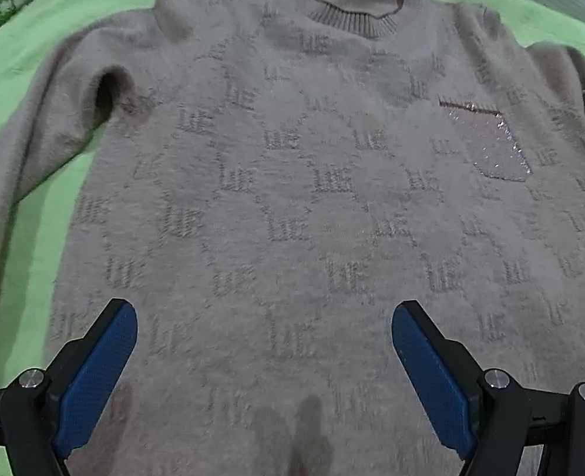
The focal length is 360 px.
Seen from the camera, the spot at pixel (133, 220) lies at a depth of 209 millimeters.
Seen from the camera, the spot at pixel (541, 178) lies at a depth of 244 millimeters.
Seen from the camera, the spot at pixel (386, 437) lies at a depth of 158 millimeters.
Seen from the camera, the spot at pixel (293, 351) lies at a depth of 178 millimeters.
